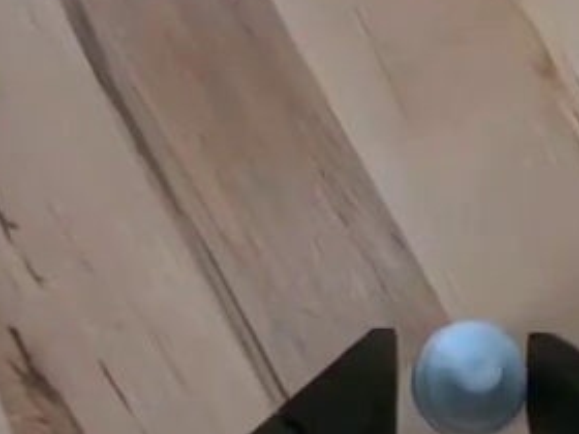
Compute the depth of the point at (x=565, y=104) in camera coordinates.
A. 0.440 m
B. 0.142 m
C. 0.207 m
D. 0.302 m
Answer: B.
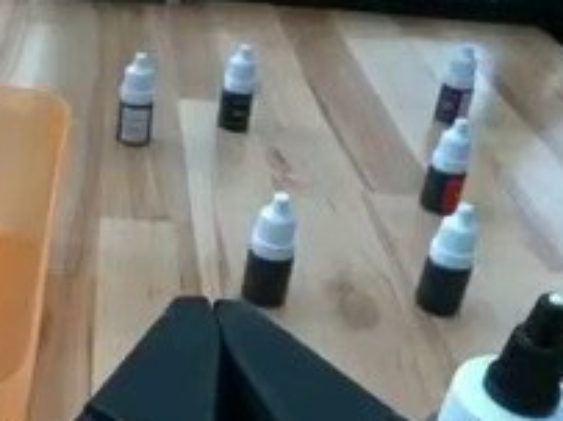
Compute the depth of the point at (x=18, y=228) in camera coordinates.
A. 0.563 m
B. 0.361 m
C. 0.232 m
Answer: B.
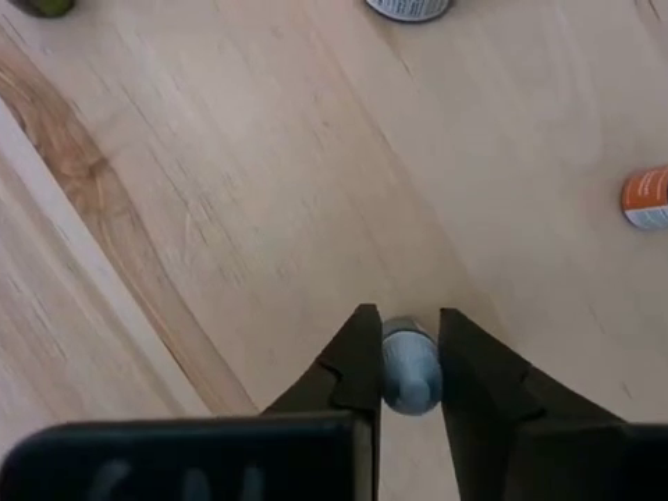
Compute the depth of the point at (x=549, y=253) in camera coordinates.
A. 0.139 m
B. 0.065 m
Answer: A.
